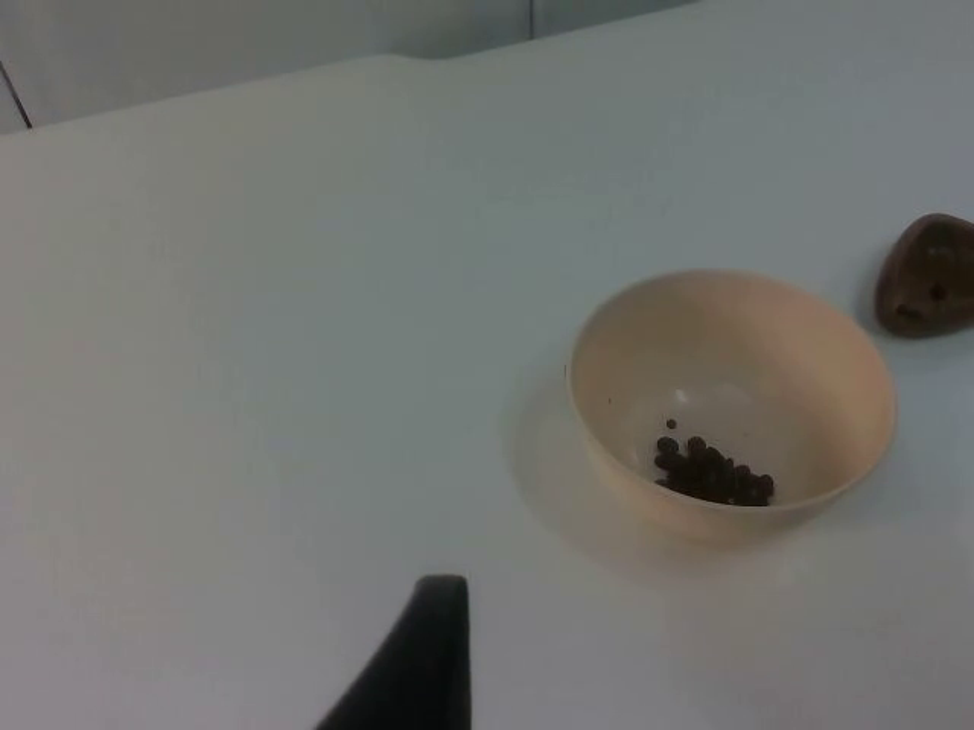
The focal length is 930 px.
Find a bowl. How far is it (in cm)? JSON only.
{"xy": [763, 371], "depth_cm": 49.5}
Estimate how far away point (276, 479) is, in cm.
48.0
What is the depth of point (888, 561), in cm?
44.2
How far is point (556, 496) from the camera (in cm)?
47.0
